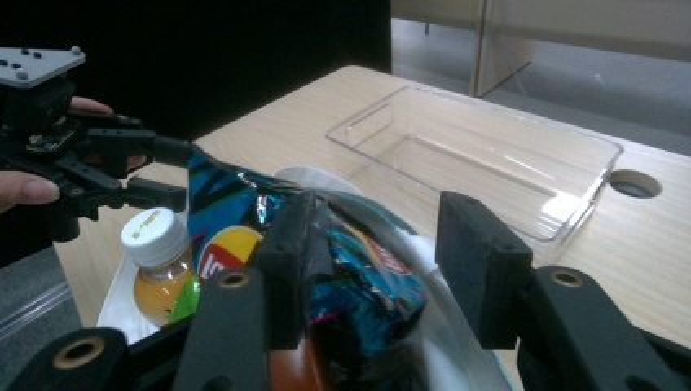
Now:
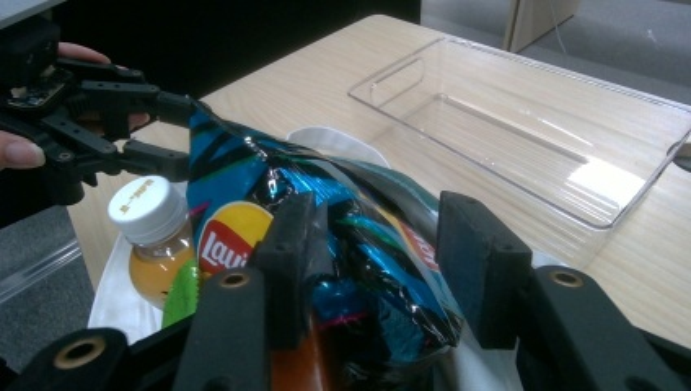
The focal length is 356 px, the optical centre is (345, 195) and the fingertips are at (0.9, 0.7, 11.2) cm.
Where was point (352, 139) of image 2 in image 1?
[331, 176]
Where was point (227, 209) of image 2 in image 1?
[223, 233]
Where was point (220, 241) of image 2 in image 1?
[218, 262]
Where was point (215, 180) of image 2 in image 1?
[213, 210]
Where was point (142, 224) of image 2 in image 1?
[150, 248]
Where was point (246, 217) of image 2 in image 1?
[240, 239]
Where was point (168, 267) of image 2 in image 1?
[170, 290]
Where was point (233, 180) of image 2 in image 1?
[228, 209]
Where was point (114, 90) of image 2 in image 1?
[117, 135]
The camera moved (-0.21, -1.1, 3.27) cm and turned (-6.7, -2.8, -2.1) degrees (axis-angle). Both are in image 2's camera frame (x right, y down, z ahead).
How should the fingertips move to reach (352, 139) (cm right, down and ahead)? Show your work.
Match in image 1: (331, 176)
Lens distortion: small
Corrected for the turn = (331, 176) rotated by (6.7, 2.8, 2.1) degrees = (350, 134)
Disparity in y = 134 - 139 = -5 px, too small to triangulate
Depth ≈ 34.3 cm
Right of the camera = (x - centre x) * depth / focal length = (352 - 345) * 34.3 / 356 = 0.7 cm
Down from the camera = (y - centre y) * depth / focal length = (139 - 195) * 34.3 / 356 = -5.4 cm
Offset = (right, down, depth) - fingertips = (0.7, -5.4, 34.3) - (0.9, 0.7, 11.2) = (-0.2, -6.1, 23.1) cm
Between the fingers? no
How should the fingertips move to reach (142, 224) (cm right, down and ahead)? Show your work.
Match in image 1: (150, 248)
Lens distortion: small
Corrected for the turn = (150, 248) rotated by (6.7, 2.8, 2.1) degrees = (173, 199)
Disparity in x = 173 - 142 = 31 px
Pixels from centre = 173 - 345 = -172 px
Depth = (focal length * move right - pixels from centre * move ahead) / disparity = (356 * (-0.21) - (-172) * 3.27) / 31 = (-74.76 - (-562.44)) / 31 = 487.68 / 31 = 15.7 cm
Right of the camera = (x - centre x) * depth / focal length = (142 - 345) * 15.7 / 356 = -9.0 cm
Down from the camera = (y - centre y) * depth / focal length = (224 - 195) * 15.7 / 356 = 1.3 cm
Offset = (right, down, depth) - fingertips = (-9.0, 1.3, 15.7) - (0.9, 0.7, 11.2) = (-9.9, 0.6, 4.5) cm
Between the fingers? no
